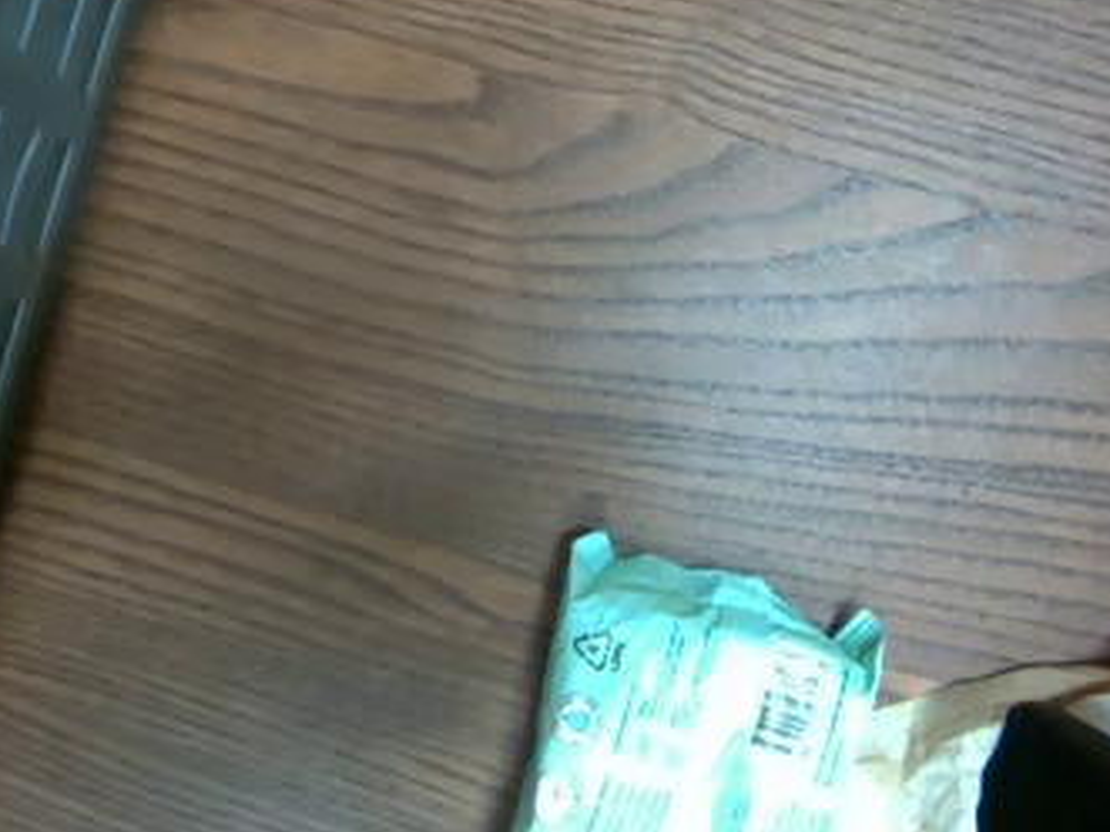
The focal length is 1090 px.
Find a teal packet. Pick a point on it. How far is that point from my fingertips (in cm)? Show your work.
Where the fingertips would meet: pixel (435, 753), depth ≈ 9.5 cm
Teal packet: pixel (705, 702), depth ≈ 25.7 cm
Ahead = object depth - fingertip depth = 25.7 - 9.5 = 16.2 cm
Right of the fingertips ≈ 6.2 cm
Down from the fingertips ≈ 4.5 cm
Distance = √(ahead² + right² + down²) = √(16.2² + 6.2² + 4.5²) = 17.9 cm
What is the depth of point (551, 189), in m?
0.28
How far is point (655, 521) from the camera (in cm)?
28.0
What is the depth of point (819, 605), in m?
0.28
